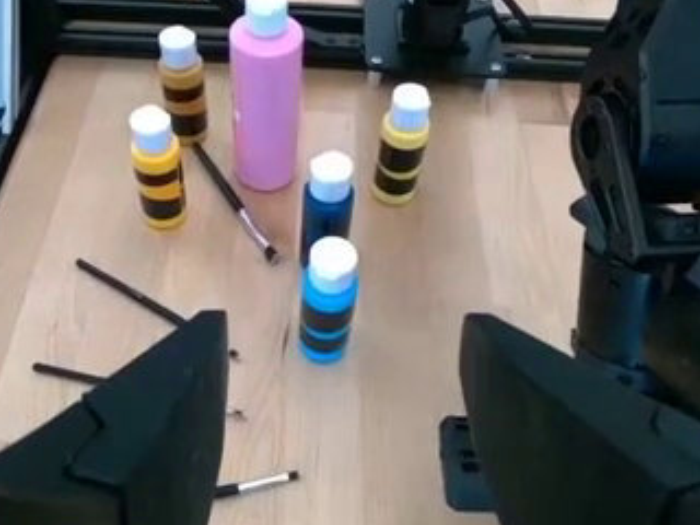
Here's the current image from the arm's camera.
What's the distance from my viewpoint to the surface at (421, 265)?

The depth is 53.1 centimeters.

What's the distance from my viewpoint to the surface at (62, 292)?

The depth is 48.9 centimeters.

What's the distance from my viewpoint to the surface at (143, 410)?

The depth is 7.1 centimeters.

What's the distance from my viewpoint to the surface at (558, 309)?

The depth is 52.1 centimeters.

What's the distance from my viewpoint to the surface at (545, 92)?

The depth is 65.9 centimeters.

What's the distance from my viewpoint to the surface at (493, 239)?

The depth is 55.3 centimeters.

